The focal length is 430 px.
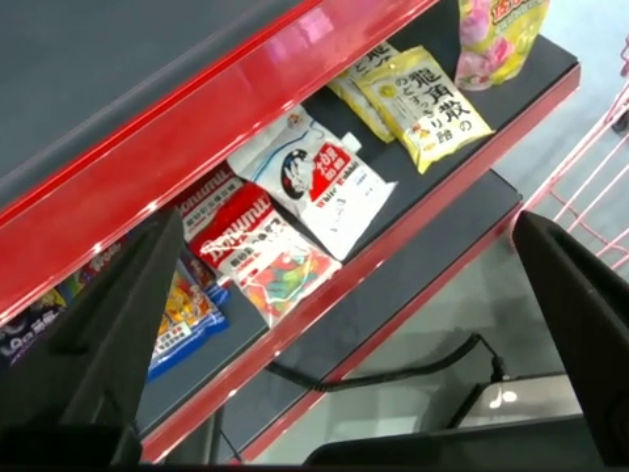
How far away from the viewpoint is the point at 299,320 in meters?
0.584

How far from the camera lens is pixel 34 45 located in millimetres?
215

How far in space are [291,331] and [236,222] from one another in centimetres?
16.6

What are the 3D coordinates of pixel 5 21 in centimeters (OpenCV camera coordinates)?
(-16.1, -11.2, 22.6)

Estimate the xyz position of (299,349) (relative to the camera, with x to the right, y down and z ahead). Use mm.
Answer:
(-33, 254, 946)

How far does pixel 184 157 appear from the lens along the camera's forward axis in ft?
0.685

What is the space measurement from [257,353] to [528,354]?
729 millimetres

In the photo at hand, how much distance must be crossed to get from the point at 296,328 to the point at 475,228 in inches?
23.26

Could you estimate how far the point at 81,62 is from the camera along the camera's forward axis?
20.5cm

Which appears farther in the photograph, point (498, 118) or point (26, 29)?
point (498, 118)

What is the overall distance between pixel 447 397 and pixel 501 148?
0.604 m

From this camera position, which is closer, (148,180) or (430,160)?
(148,180)

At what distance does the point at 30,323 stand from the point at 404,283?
0.713 m

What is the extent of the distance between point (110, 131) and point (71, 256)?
62mm

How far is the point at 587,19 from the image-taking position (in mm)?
1286

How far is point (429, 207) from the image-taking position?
0.629 m

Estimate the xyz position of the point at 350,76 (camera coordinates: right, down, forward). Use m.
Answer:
(0.058, -0.252, 0.684)

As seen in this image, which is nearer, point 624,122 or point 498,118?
point 498,118

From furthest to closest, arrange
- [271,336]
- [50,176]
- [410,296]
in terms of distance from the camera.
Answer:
1. [410,296]
2. [271,336]
3. [50,176]

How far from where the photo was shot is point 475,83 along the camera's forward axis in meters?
0.664

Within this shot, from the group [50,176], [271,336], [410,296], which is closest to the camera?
[50,176]

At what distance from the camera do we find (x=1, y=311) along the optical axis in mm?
197

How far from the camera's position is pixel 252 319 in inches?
22.53
